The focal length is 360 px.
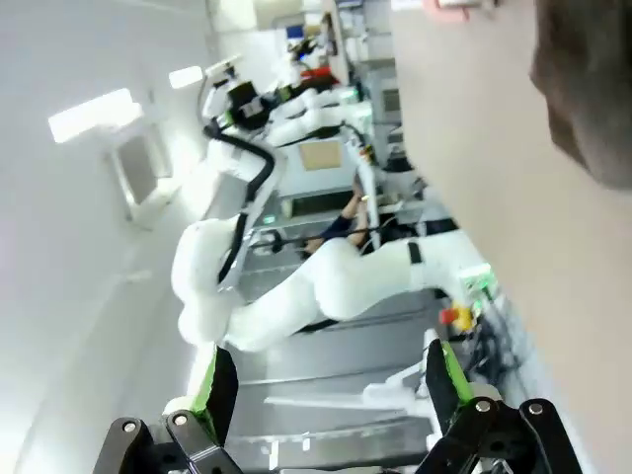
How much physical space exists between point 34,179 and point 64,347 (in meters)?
0.985

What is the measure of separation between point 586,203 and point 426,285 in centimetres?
52.2

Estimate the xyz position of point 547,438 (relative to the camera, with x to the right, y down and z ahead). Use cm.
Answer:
(6.4, 5.4, 7.5)

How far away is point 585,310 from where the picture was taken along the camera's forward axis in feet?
0.770

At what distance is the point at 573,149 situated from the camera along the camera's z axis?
194 millimetres

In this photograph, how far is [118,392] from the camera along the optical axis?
6.715 feet

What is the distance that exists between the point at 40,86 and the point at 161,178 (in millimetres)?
1696

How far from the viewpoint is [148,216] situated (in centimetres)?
291.9

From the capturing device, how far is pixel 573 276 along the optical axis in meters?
0.251

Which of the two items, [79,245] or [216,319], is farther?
[79,245]

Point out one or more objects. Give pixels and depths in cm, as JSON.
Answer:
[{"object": "table", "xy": [474, 149], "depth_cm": 42.5}]

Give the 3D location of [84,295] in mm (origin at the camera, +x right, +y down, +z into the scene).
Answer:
(-1474, 315, 1949)

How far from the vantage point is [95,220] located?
2.176 m

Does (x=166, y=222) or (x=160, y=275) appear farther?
(x=166, y=222)

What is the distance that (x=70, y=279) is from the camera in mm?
1841

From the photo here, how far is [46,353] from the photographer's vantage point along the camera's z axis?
4.960 ft

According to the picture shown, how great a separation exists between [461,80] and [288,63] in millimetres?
1961
